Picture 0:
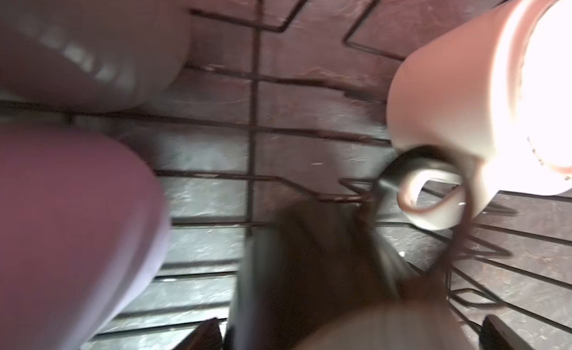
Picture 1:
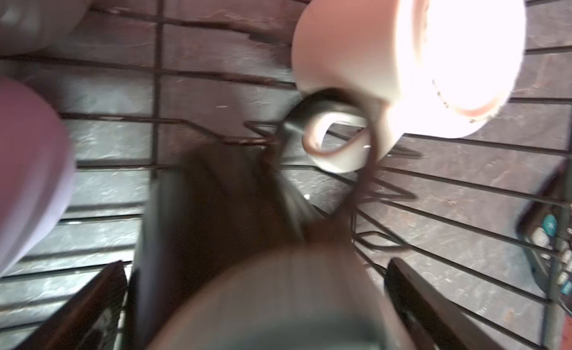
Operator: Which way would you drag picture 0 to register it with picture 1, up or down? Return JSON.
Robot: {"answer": "up"}
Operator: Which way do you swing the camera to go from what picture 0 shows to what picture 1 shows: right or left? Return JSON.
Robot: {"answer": "right"}
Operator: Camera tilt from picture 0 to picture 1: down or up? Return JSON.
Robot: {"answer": "down"}
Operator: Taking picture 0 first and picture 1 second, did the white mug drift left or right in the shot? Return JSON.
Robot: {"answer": "left"}
